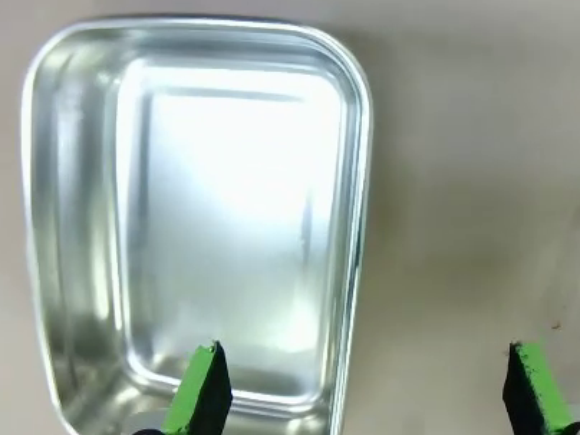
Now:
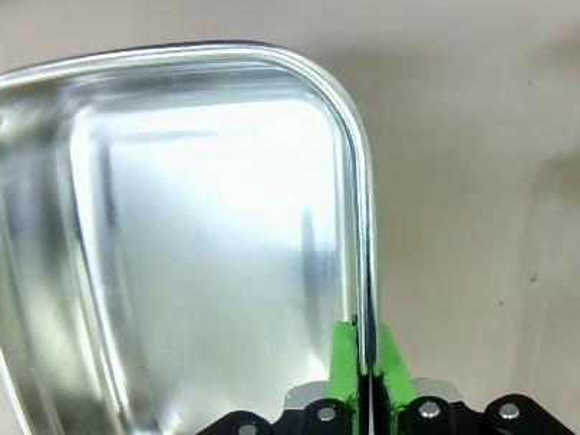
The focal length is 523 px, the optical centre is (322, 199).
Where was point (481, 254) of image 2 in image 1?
[493, 281]
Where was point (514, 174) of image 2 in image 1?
[557, 179]
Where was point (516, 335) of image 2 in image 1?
hidden
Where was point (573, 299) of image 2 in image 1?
out of view
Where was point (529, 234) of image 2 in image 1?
[561, 264]
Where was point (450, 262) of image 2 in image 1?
[448, 284]
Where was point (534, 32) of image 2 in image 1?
out of view
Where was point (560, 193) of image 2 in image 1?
out of view
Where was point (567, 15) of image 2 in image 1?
out of view
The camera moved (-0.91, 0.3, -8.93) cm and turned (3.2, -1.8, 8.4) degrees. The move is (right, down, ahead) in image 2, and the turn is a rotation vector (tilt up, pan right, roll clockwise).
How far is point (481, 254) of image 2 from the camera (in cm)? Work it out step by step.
In image 1: (493, 281)
Lens distortion: too large to triangulate
Estimated depth: about 30.2 cm
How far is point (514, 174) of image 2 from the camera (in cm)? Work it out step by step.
In image 1: (557, 179)
Lens distortion: too large to triangulate
Estimated depth: about 28.8 cm
